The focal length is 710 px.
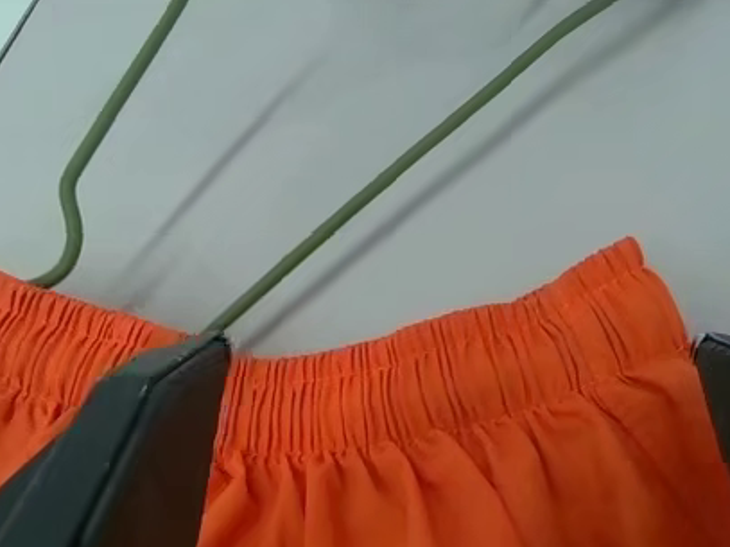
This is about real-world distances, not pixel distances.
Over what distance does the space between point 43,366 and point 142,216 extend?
82 millimetres

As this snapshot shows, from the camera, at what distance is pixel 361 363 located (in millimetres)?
159

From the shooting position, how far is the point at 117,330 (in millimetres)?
172

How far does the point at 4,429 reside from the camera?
16.2cm

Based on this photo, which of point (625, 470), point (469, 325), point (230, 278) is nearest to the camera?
point (625, 470)

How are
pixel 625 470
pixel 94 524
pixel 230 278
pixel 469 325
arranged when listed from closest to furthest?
pixel 94 524 → pixel 625 470 → pixel 469 325 → pixel 230 278

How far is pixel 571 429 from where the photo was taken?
13.0cm

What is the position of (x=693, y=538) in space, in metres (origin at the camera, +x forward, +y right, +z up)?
(0.115, 0.056, -0.045)

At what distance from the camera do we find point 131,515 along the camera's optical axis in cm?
6.7

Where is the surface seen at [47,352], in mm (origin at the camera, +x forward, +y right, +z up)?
(171, -76, -19)

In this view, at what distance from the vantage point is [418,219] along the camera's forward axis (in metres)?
0.194

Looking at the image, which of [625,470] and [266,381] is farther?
[266,381]

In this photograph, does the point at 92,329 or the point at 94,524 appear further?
the point at 92,329

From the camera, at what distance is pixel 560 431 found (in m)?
0.130

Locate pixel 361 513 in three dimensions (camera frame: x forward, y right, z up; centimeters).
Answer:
(13.7, -0.1, -4.7)

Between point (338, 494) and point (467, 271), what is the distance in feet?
0.222

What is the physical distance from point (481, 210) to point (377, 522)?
0.089 meters

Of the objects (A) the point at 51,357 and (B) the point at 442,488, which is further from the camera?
(A) the point at 51,357

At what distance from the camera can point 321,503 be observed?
0.139 metres

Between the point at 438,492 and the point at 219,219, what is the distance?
0.411 feet

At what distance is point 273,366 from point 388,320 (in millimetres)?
32

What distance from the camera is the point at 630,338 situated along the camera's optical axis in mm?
133
